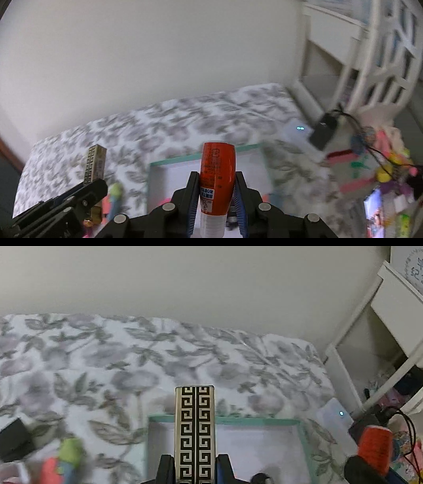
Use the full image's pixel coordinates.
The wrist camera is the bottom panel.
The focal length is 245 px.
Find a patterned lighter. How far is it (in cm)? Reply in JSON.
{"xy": [195, 460], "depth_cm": 11.2}
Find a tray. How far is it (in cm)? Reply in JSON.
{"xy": [224, 421], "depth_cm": 33.0}
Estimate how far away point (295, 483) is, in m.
0.32
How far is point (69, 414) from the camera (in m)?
0.31
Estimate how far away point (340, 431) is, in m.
0.37
